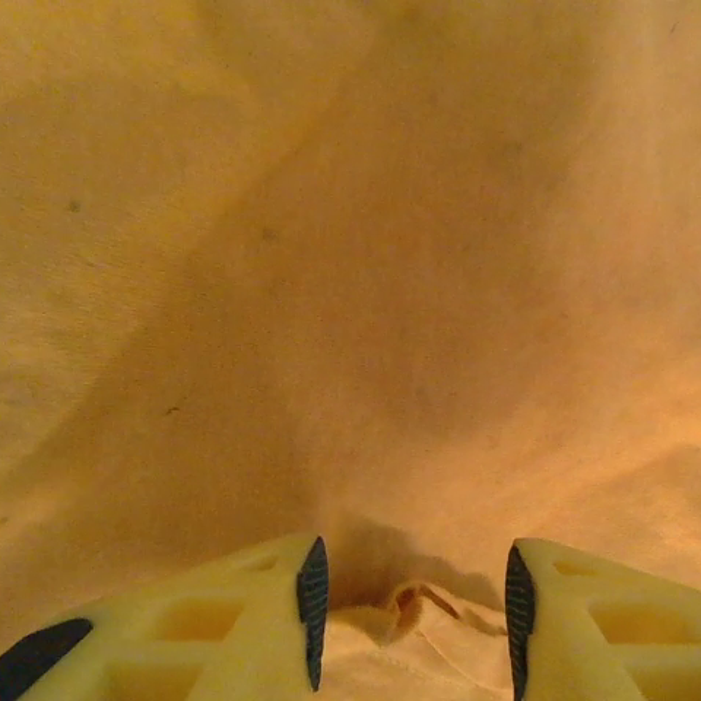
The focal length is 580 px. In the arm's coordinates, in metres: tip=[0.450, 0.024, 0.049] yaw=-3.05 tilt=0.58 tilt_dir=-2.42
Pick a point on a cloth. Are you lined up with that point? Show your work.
Cloth: at (427, 284)
Spot straight below the gripper: (350, 504)
Gap right in the picture ≈ 0.017 m
Gap up in the picture ≈ 0.045 m
Picture right, in the arm's axes = (cos(yaw), sin(yaw)) = (cos(-3.05), sin(-3.05)) = (-0.996, -0.091)
Picture up, in the arm's axes = (-sin(yaw), cos(yaw)) = (0.091, -0.996)
Move = gap right * picture right + gap up * picture up = 0.017 * (-0.996, -0.091) + 0.045 * (0.091, -0.996) = (-0.013, -0.046) m
New position = tip + move = (0.450, 0.024) + (-0.013, -0.046) = (0.437, -0.022) m
Distance to move = sqrt((-0.013)^2 + (-0.046)^2) = 0.048 m
Lined up (within 0.02 m)? 0.048 >= 0.02, so no
